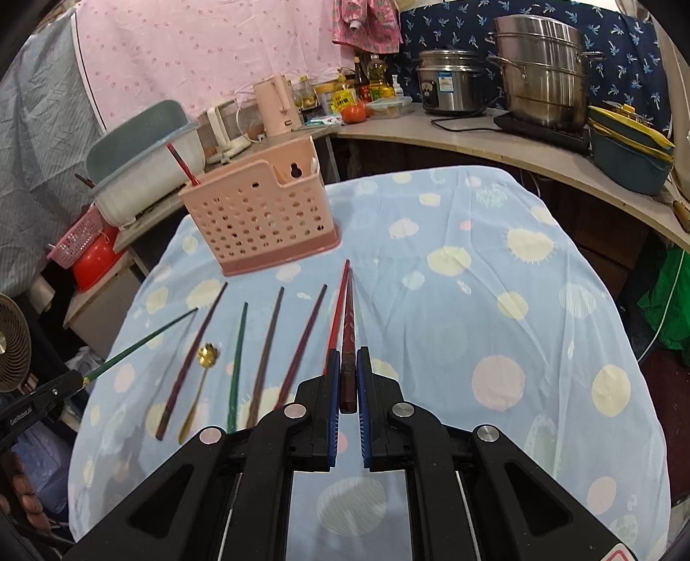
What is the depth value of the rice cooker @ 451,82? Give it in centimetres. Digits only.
69.8

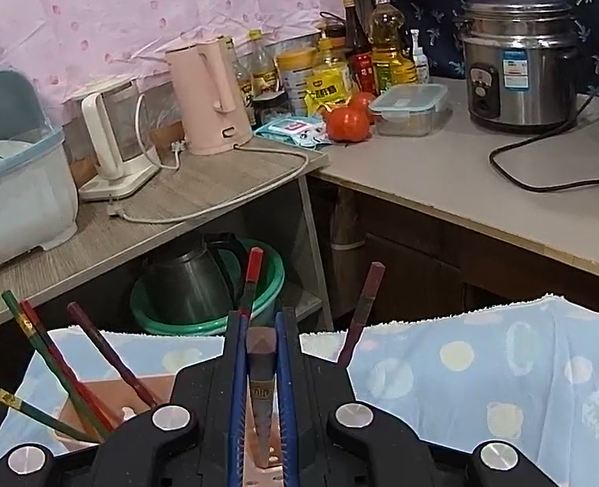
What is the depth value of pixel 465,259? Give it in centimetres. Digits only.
80.7

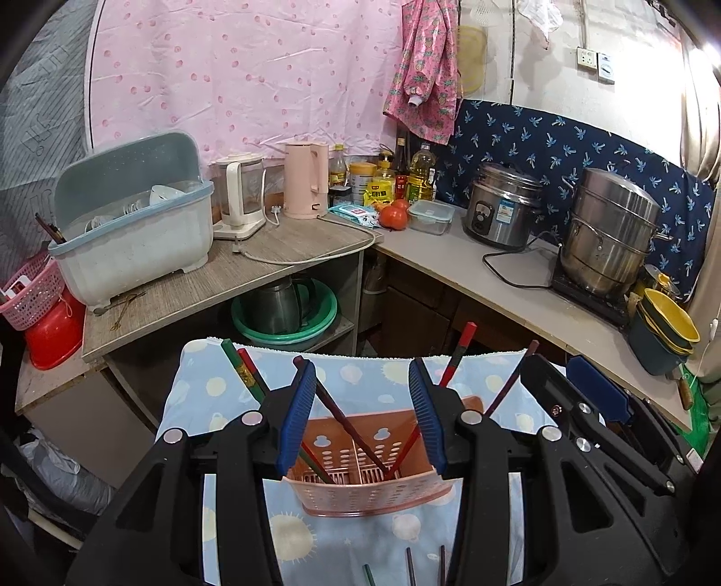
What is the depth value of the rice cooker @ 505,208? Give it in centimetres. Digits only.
76.7

